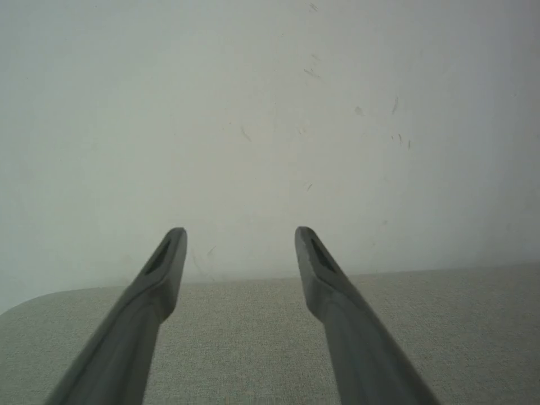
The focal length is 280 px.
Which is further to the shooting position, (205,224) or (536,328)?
(205,224)

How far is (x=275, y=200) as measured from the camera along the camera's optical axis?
21.52 inches

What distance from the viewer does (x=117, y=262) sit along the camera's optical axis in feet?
1.86

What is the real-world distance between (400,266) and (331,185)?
0.825 feet

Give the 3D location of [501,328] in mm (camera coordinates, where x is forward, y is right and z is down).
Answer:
(328, 268, 146)

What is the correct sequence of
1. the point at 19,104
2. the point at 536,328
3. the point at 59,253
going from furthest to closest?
the point at 59,253
the point at 19,104
the point at 536,328

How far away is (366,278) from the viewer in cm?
45.1

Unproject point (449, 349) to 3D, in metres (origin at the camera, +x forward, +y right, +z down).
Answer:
(0.300, 0.190, 0.155)

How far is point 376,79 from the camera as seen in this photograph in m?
0.48

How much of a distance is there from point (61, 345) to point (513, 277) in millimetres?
644

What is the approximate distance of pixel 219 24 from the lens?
433mm

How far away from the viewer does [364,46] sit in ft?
1.51

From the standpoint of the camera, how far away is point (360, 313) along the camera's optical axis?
2.71 inches

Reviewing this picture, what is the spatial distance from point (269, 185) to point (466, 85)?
1.287ft

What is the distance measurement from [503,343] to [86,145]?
668mm

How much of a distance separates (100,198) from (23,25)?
1.054ft

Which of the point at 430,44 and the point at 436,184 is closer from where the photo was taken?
the point at 430,44

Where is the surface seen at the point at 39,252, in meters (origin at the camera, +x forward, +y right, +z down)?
(0.543, -0.486, 0.108)

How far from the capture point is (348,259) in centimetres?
60.6

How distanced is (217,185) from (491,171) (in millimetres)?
540

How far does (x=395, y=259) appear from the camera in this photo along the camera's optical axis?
61.6cm

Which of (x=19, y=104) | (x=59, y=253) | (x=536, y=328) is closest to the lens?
(x=536, y=328)

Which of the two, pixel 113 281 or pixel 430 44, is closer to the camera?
pixel 430 44
